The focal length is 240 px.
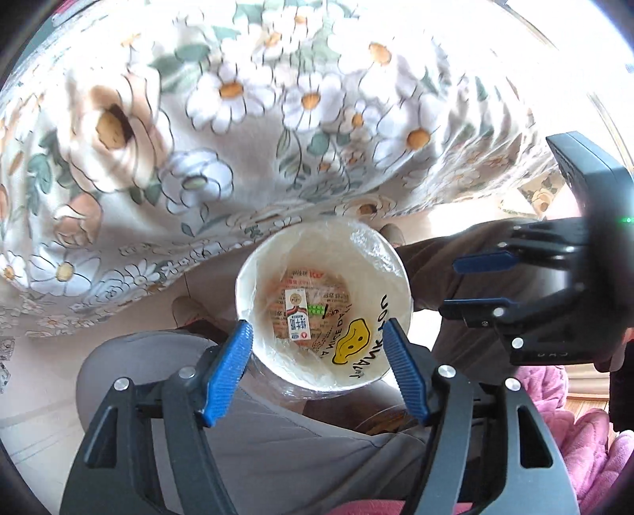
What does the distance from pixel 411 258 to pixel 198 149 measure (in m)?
0.437

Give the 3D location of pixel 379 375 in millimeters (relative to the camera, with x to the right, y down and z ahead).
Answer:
(84, 157, 308)

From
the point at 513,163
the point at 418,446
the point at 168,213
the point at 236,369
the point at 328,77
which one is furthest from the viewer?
the point at 513,163

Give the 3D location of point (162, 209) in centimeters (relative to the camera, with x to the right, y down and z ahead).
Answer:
(-10.6, -3.6, 13.6)

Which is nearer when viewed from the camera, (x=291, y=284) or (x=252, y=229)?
(x=252, y=229)

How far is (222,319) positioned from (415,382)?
538mm

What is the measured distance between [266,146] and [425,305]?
0.397 meters

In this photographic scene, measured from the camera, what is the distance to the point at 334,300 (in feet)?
1.897

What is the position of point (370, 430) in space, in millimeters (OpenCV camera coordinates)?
(75, 246, 291)

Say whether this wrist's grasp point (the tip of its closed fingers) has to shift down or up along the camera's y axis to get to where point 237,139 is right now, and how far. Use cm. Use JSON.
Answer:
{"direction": "up", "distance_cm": 10.7}

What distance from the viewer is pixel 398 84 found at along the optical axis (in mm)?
130

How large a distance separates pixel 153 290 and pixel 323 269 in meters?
0.379

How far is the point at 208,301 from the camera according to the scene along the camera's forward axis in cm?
53.6

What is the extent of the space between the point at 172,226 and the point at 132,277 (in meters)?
0.122

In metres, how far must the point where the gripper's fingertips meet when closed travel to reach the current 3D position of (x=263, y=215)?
0.118

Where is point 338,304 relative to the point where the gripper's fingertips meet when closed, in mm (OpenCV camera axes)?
(47, 62, 443)

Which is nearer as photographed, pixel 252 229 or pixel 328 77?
pixel 328 77

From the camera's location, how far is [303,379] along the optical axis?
0.304m

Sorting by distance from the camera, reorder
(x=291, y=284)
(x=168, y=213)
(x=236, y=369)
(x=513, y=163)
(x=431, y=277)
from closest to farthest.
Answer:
1. (x=236, y=369)
2. (x=168, y=213)
3. (x=513, y=163)
4. (x=431, y=277)
5. (x=291, y=284)

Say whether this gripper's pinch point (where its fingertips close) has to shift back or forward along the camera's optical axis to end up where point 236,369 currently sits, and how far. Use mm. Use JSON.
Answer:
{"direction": "back", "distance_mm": 37}

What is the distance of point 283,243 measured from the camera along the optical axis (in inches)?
13.31

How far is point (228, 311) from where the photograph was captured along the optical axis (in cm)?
54.1

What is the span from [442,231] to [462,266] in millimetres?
597

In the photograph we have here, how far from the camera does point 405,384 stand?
8.2 centimetres

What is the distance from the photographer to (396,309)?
37.1 cm

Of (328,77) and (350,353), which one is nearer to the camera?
(328,77)

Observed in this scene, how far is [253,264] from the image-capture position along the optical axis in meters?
0.313
